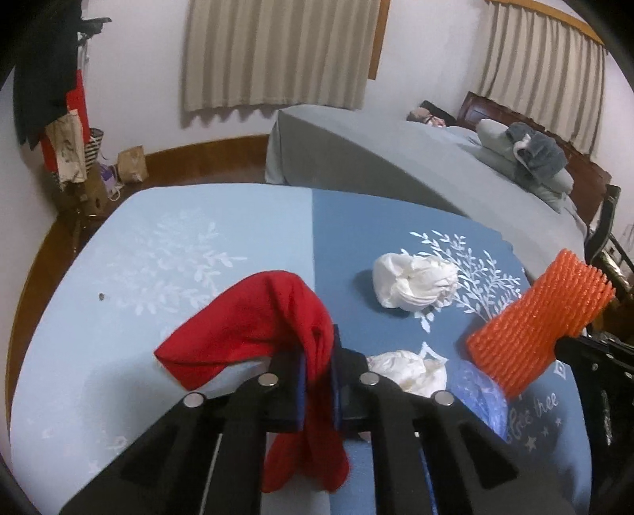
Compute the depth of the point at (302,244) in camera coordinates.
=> 22.9 cm.
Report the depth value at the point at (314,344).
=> 9.9 cm.
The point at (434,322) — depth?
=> 18.3 cm.
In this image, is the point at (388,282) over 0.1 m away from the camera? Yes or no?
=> Yes.
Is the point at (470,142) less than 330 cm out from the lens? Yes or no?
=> Yes.
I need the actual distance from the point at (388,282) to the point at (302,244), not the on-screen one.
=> 9.3 cm.
